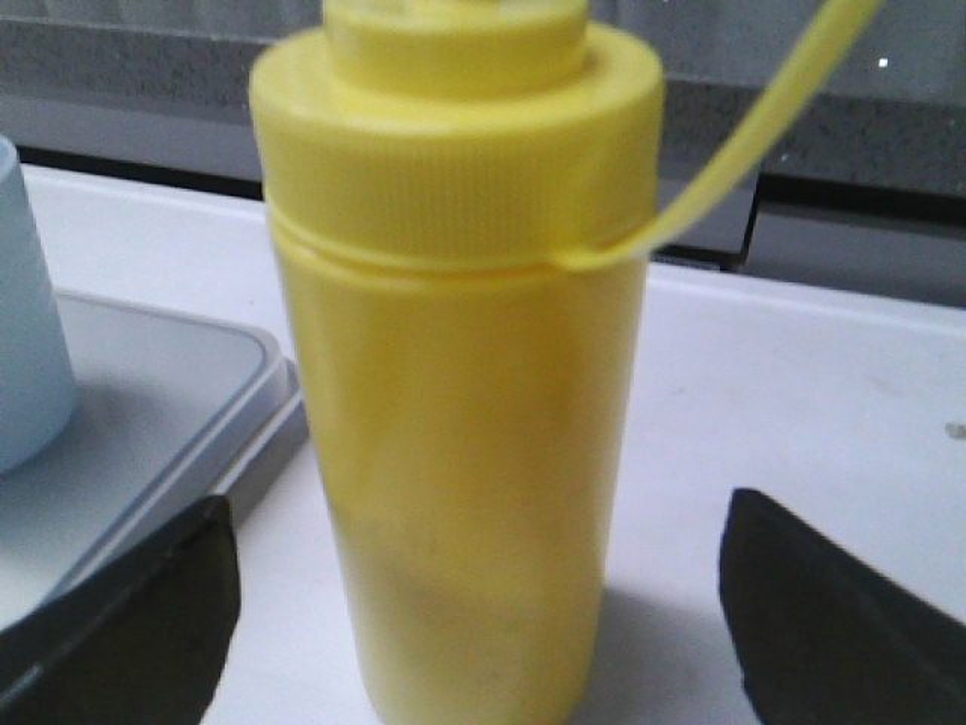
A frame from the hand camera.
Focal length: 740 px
Prompt: Compared with the bottle at (458, 147), does the cup at (38, 388) need the focus ring turned more toward infinity?
Response: yes

Prompt: Suppose a radar at the camera lens pinged once. Would the echo off the bottle at (458, 147) arrive after the echo off the cup at (38, 388)?
Response: no

Prompt: If a spotlight crossed the photo starting at the right edge, would it light the cup at (38, 388) before or after lighting the centre?
Response: after

Prompt: In the camera's view, which direction should the gripper travel to reach the cup at (38, 388), right or left?
Response: left

